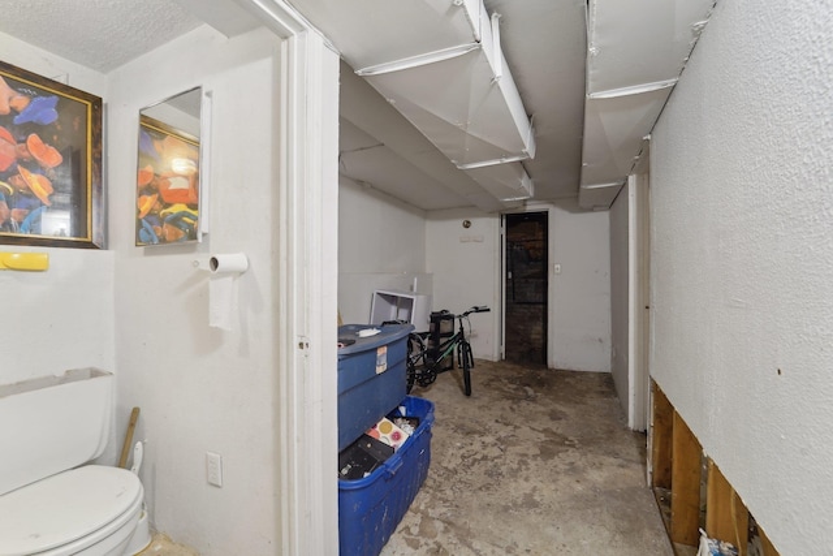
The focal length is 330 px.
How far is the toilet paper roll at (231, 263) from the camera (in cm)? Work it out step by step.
Opposite edges: (208, 263), (248, 263)
Real size: about 13.3 cm
Apparent size = 248 - 208 = 40 px
Depth = focal length * real size / apparent size = 330 * 13.3 / 40 = 109.7 cm
